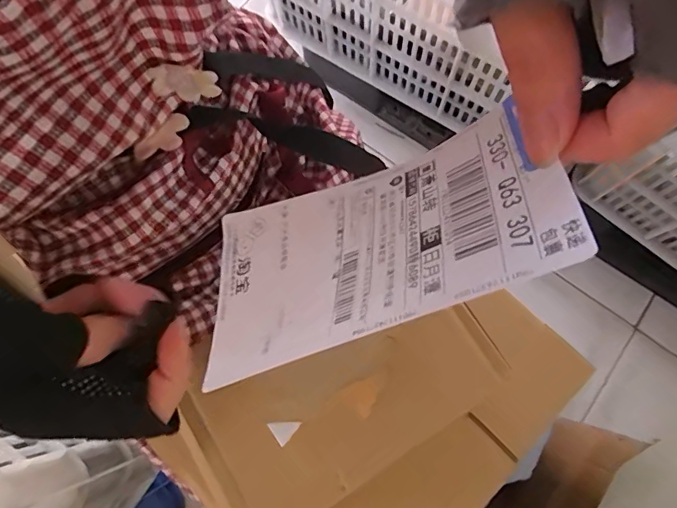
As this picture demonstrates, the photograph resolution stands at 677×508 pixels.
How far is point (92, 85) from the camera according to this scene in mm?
247

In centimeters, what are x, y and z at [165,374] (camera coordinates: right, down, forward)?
(-7.4, 5.1, 20.7)

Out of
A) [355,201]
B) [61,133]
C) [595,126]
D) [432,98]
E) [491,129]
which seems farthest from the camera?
[432,98]

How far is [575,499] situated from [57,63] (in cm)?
63.2

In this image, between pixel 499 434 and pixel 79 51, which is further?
pixel 499 434

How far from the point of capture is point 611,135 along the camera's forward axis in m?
0.115

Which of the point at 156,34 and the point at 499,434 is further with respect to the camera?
the point at 499,434

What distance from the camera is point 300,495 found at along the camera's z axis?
24.5 cm

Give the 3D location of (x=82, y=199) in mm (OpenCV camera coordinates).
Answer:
(-166, -35, 318)

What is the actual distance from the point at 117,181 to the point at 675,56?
0.304 meters

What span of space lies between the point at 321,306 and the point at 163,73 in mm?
182

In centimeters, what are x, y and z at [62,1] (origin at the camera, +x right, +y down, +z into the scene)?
(-9.7, -9.0, 17.3)

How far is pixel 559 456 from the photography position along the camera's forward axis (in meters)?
0.594

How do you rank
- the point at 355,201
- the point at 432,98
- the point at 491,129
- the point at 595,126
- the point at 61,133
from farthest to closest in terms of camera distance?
1. the point at 432,98
2. the point at 61,133
3. the point at 355,201
4. the point at 491,129
5. the point at 595,126

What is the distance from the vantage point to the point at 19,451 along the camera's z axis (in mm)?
433

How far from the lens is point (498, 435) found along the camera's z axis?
0.335 meters

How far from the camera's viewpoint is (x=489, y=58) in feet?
1.907

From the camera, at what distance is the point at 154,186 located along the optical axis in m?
0.314

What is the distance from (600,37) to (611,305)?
2.799 ft

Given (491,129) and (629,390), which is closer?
(491,129)

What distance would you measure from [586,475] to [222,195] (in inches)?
20.49

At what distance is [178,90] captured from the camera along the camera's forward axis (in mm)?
279
